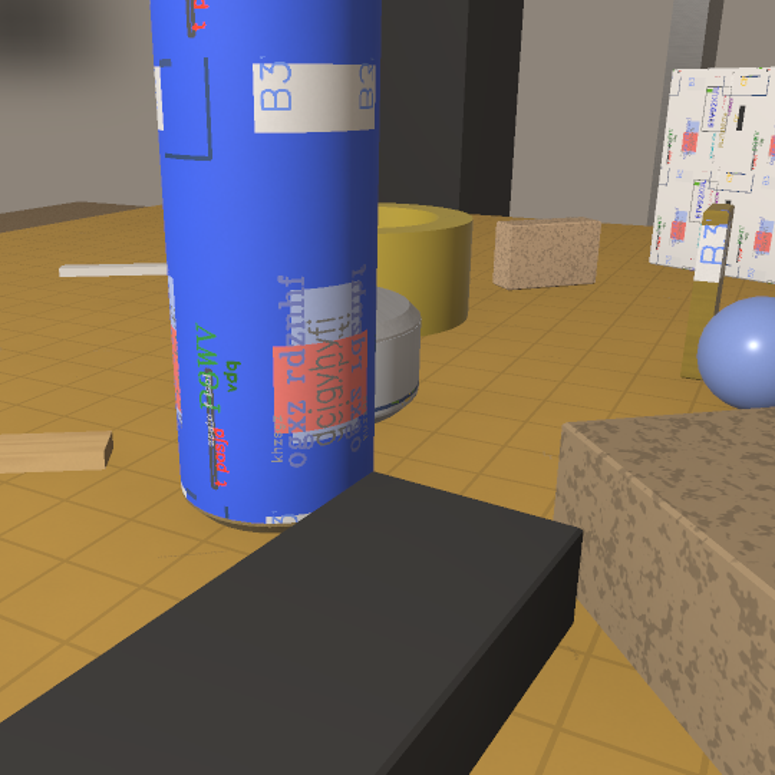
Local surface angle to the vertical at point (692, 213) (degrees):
0 deg
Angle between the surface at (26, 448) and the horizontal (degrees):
2 deg
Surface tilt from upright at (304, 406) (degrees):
0 deg
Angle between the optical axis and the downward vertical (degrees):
71 deg
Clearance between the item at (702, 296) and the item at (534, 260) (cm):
14 cm
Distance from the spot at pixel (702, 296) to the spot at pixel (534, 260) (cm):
16 cm
